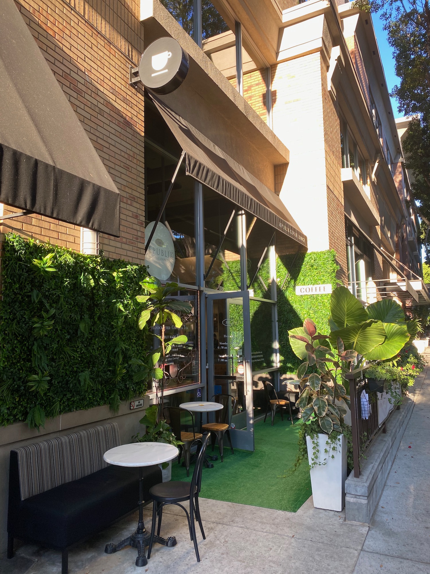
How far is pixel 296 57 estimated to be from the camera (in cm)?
1184

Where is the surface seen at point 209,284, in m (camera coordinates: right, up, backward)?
(-0.11, 0.04, -8.26)

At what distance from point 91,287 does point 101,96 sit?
99.5 inches

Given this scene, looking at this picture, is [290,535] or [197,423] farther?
[197,423]

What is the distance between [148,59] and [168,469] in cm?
559

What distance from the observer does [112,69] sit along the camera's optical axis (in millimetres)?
5648

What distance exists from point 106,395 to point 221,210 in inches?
205

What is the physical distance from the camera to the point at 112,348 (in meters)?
5.04

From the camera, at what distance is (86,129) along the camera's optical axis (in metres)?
5.11

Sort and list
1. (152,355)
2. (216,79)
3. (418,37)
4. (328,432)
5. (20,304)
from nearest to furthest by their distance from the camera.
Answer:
(20,304) → (328,432) → (152,355) → (216,79) → (418,37)

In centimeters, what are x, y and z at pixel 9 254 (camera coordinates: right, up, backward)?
(-184, 29, -381)

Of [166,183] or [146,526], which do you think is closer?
[146,526]

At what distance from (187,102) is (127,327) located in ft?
15.0

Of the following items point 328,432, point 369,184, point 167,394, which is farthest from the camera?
point 369,184

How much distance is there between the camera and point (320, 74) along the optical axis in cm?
1156

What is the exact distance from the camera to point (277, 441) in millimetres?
7887

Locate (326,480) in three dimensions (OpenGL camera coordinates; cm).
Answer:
(122, -212, -464)

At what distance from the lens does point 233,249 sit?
9.38 meters

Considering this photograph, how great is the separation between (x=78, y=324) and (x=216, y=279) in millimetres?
4266

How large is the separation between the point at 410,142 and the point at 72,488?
757 inches

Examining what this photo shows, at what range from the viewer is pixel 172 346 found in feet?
22.9

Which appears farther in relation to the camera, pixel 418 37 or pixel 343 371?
pixel 418 37

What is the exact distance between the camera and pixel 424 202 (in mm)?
19891
